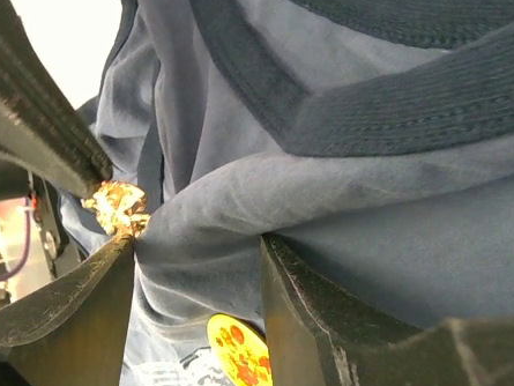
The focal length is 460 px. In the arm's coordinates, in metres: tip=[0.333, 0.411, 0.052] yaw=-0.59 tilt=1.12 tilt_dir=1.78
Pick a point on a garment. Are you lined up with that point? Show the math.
Garment: pixel (385, 121)
Where the gripper would land, going straight down: (196, 242)
Gap right in the picture ≈ 0.058 m
Gap up in the picture ≈ 0.041 m
Picture right, in the arm's axes = (cos(yaw), sin(yaw)) = (cos(-0.59), sin(-0.59)) = (0.831, -0.556)
Picture up, in the arm's axes = (-sin(yaw), cos(yaw)) = (0.556, 0.831)
Move = gap right · picture right + gap up · picture up = 0.058 · (0.831, -0.556) + 0.041 · (0.556, 0.831) = (0.071, 0.002) m
Target = tip + move = (0.333, 0.411) + (0.071, 0.002) = (0.404, 0.413) m
Length of the move = √(0.071² + 0.002²) = 0.071 m
Lined up (within 0.02 m)? 0.071 ≥ 0.02, so no
